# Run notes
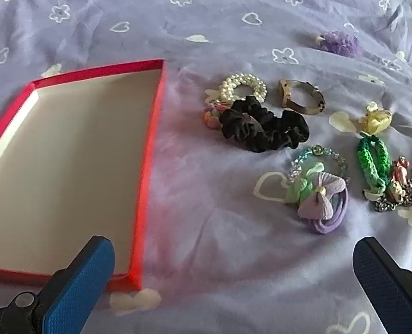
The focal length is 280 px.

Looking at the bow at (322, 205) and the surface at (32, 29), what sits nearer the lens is the bow at (322, 205).
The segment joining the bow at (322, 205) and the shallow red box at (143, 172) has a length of 13.3 centimetres.
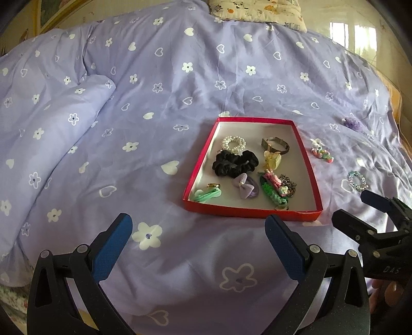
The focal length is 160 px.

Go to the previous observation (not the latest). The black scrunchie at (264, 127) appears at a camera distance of 27.9 centimetres.
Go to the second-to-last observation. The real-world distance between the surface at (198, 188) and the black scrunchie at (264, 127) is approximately 9.6 centimetres.
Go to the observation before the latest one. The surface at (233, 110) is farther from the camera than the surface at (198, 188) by 4.1 centimetres.
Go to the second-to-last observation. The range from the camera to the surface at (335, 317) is 13.6 centimetres.
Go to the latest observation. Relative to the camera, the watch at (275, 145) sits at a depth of 33.3 centimetres.
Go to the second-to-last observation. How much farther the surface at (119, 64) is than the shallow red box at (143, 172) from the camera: 14.2 centimetres.
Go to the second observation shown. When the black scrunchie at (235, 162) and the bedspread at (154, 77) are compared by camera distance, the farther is the bedspread.
